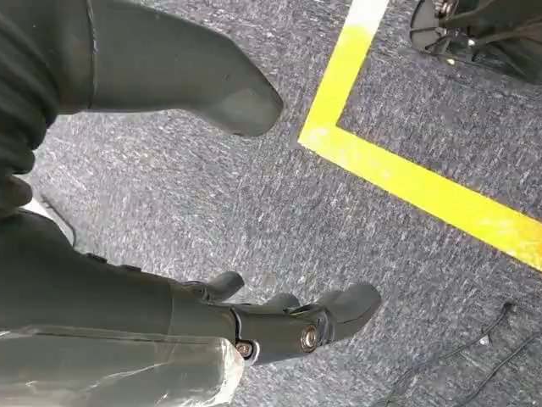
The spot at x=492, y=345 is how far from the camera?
0.576 metres
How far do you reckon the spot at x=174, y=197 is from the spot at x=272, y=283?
0.333 metres
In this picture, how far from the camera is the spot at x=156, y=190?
0.962 metres
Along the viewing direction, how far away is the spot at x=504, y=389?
0.575 metres
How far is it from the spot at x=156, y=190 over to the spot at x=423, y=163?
0.660 metres
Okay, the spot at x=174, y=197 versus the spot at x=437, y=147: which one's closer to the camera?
The spot at x=437, y=147
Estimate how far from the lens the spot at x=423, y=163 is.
0.601 metres
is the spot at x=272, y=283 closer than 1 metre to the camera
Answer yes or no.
Yes
